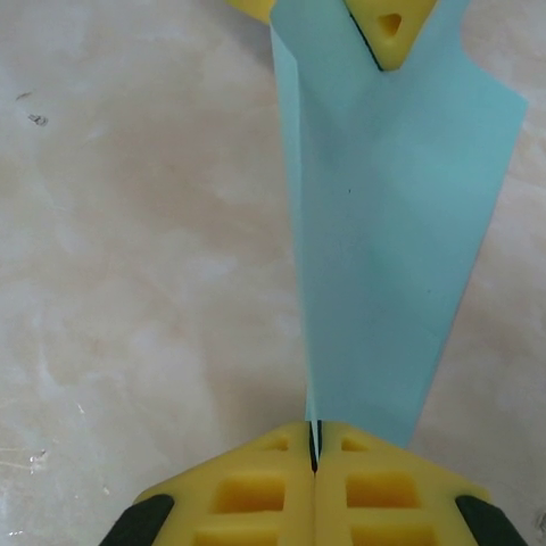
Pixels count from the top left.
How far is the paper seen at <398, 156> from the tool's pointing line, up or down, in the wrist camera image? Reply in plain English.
The up/down offset of the paper seen at <398, 156> from the tool axis, in the gripper frame, is 4.5 centimetres up.
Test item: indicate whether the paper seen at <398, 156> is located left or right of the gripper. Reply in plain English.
To reach the paper seen at <398, 156>, the hand has to go right.
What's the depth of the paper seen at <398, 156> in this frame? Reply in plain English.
From the viewpoint of this photo, the paper seen at <398, 156> is 14.2 centimetres away.
